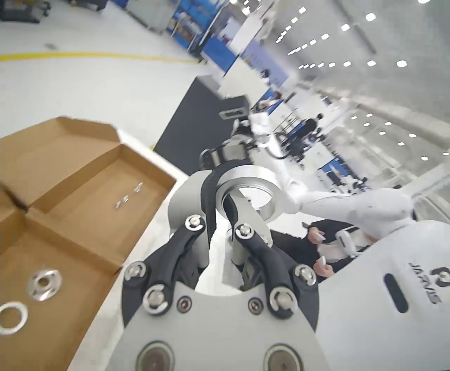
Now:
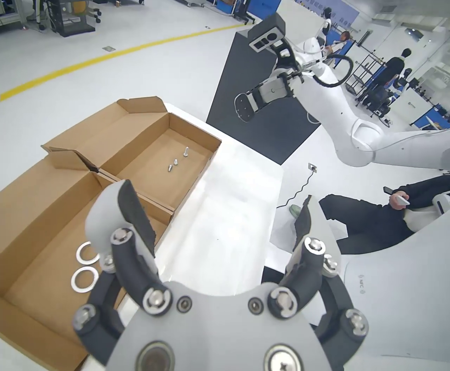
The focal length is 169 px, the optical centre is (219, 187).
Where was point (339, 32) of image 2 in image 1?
[272, 90]
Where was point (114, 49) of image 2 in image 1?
[58, 49]
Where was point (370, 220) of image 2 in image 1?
[293, 251]
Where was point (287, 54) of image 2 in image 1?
[246, 124]
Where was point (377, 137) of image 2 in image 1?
[303, 193]
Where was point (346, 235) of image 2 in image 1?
hidden
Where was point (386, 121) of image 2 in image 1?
[301, 165]
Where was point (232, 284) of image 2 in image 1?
hidden
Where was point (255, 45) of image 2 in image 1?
[223, 114]
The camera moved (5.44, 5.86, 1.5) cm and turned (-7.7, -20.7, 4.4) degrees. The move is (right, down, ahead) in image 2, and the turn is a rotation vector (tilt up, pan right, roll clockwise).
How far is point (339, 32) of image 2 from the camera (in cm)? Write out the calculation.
Match in image 1: (272, 90)
Lens distortion: too large to triangulate
Estimated depth: about 432.1 cm
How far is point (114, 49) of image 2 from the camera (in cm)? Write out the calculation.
Match in image 1: (58, 49)
Lens distortion: too large to triangulate
Estimated depth: about 203.1 cm
